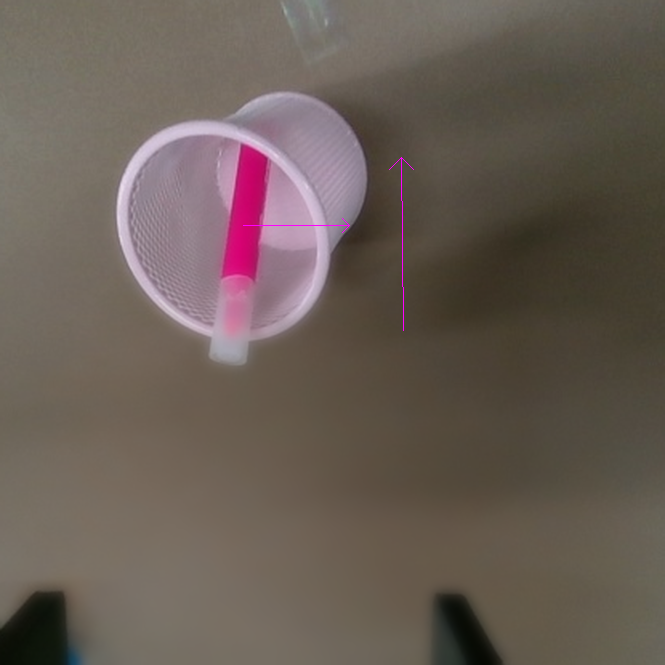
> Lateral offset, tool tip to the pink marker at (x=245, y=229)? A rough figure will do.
The left/right displacement of the pink marker at (x=245, y=229) relative to the tool tip is 1cm to the left.
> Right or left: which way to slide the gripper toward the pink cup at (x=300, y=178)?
With respect to the fingers, the pink cup at (x=300, y=178) is located on the right.
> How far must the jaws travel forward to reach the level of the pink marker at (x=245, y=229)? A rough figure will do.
Along where the gripper points, the separation between its tips and the pink marker at (x=245, y=229) is 11cm.
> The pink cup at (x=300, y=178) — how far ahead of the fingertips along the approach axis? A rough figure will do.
To be level with the pink cup at (x=300, y=178), the gripper must still advance 6cm.
